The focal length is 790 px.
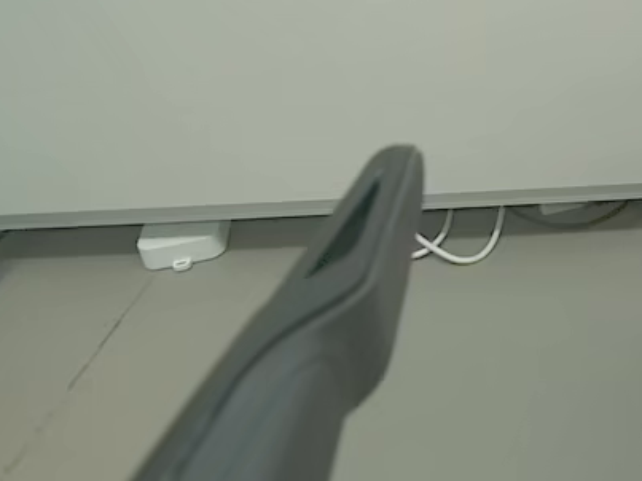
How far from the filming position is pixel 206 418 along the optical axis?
0.078 metres

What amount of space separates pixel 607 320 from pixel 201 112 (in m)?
0.469

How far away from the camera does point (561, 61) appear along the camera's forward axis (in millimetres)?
720

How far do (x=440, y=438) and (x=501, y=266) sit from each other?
0.221 m

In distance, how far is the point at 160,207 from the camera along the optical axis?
97.6cm

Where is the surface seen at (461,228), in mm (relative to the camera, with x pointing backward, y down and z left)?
(-930, -11, -159)

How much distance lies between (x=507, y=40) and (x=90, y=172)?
1.608 feet

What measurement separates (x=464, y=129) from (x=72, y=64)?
1.293ft

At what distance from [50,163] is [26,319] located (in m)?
0.175

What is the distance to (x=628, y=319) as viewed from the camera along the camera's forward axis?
75.7 cm

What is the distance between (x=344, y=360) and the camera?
0.087 metres

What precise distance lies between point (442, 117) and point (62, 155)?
418 mm

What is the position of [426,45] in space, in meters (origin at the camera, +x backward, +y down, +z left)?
(-0.751, -0.187, -0.094)

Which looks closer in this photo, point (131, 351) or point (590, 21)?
point (590, 21)

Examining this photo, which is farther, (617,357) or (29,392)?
(29,392)

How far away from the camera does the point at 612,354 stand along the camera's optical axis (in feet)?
2.393

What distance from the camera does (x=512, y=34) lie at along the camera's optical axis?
0.717 metres

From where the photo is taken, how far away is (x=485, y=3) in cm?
70.4

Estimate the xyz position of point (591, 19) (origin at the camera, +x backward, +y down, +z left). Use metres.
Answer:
(-0.682, -0.204, -0.241)

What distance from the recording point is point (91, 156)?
37.52 inches
